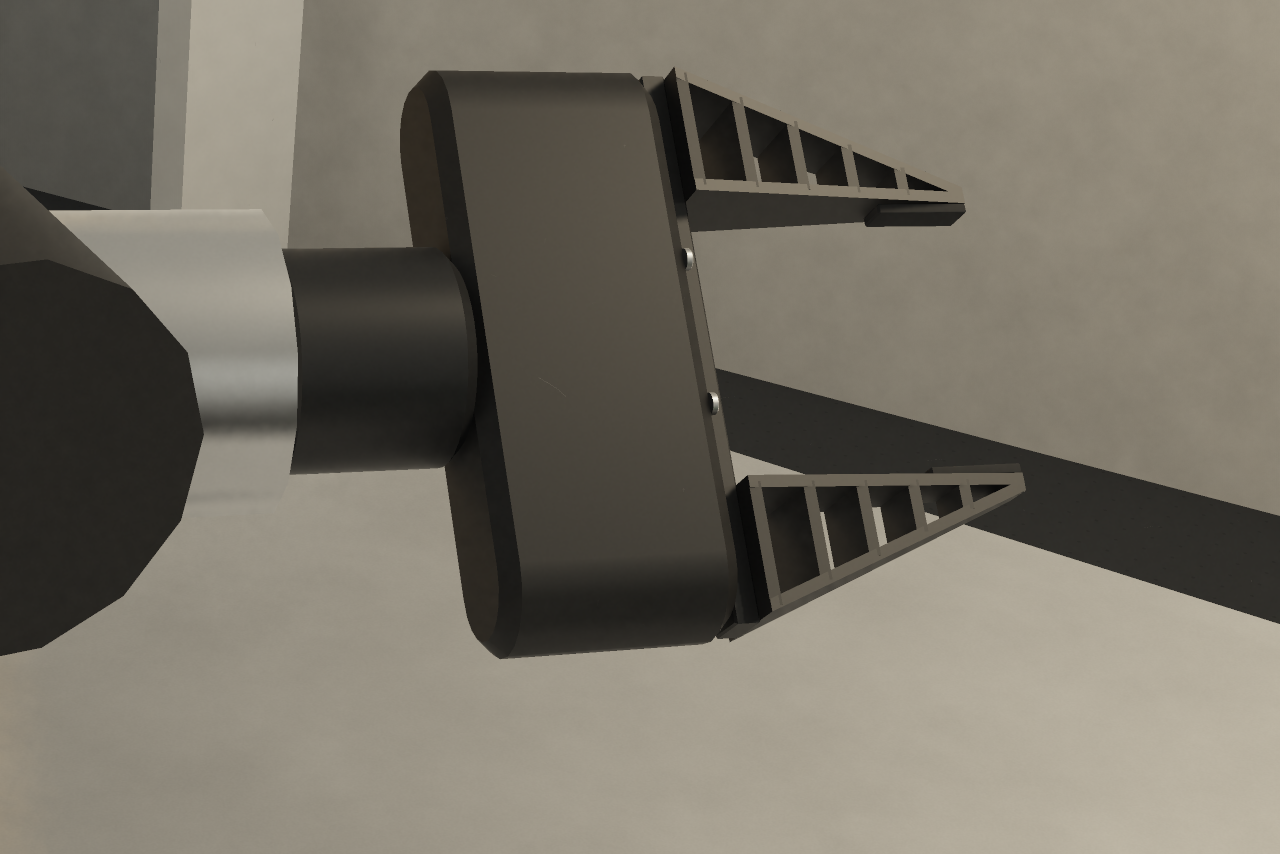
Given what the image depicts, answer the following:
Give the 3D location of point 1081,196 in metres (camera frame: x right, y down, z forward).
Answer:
(0.421, -0.220, 2.513)

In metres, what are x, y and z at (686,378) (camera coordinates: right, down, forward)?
(0.010, -0.010, 0.568)

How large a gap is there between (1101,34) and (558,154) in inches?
76.81

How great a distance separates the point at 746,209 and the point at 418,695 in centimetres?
29.4

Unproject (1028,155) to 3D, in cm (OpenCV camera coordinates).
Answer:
(37.1, -25.9, 251.7)

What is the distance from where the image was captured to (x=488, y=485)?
547mm

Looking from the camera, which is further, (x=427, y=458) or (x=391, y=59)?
(x=391, y=59)

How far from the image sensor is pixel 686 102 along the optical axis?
596 millimetres

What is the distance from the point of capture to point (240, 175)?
260.8 cm

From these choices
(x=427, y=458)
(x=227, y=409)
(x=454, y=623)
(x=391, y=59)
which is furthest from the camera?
(x=391, y=59)

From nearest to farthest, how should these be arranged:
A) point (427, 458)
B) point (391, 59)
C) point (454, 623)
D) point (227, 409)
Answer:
point (227, 409) → point (427, 458) → point (454, 623) → point (391, 59)

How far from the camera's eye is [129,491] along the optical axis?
51.1 centimetres

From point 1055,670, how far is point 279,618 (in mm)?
267

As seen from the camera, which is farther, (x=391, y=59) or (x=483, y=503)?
(x=391, y=59)

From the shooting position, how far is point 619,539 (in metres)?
0.549

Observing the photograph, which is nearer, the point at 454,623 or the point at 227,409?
the point at 227,409

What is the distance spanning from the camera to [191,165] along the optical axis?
2522mm

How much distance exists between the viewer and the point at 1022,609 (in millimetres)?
950

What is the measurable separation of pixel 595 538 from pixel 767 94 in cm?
207.9

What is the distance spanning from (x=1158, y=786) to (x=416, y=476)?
0.303 meters

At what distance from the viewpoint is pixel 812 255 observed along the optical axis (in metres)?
2.636

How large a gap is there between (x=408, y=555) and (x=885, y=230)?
1.713 metres

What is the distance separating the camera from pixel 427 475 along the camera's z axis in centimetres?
99.2
